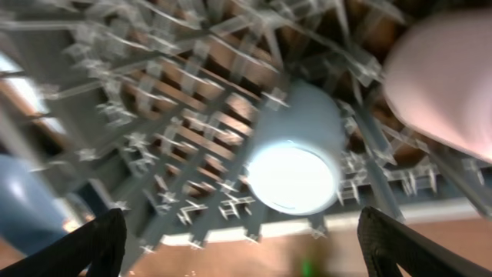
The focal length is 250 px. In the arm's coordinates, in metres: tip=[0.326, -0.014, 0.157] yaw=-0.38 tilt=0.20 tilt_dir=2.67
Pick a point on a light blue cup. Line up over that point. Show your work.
Light blue cup: pixel (296, 165)
Spot straight below the gripper: (263, 157)
Gap right in the image ≈ 0.019 m
Gap up in the image ≈ -0.003 m
Image right, in the arm's axes = (cos(yaw), sin(yaw)) = (cos(-0.38), sin(-0.38)) = (0.929, -0.371)
Image up, in the arm's axes = (-sin(yaw), cos(yaw)) = (0.371, 0.929)
Move = gap right × image right + gap up × image up = 0.019 × (0.929, -0.371) + (-0.003) × (0.371, 0.929) = (0.017, -0.010) m
Target = tip + move = (0.326, -0.014) + (0.017, -0.010) = (0.343, -0.024) m
Length of the move = √(0.017² + (-0.010)²) = 0.01972 m
Lined up already (within 0.02 m)? 0.01972 < 0.02, so yes
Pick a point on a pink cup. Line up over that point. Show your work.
Pink cup: pixel (442, 85)
Spot straight below the gripper: (263, 157)
Gap right in the image ≈ 0.083 m
Gap up in the image ≈ 0.046 m
Image right, in the arm's axes = (cos(yaw), sin(yaw)) = (cos(-0.38), sin(-0.38)) = (0.929, -0.371)
Image up, in the arm's axes = (-sin(yaw), cos(yaw)) = (0.371, 0.929)
Move = gap right × image right + gap up × image up = 0.083 × (0.929, -0.371) + 0.046 × (0.371, 0.929) = (0.094, 0.012) m
Target = tip + move = (0.326, -0.014) + (0.094, 0.012) = (0.420, -0.002) m
Length of the move = √(0.094² + 0.012²) = 0.095 m
Lined up already (within 0.02 m)? 0.095 ≥ 0.02, so no
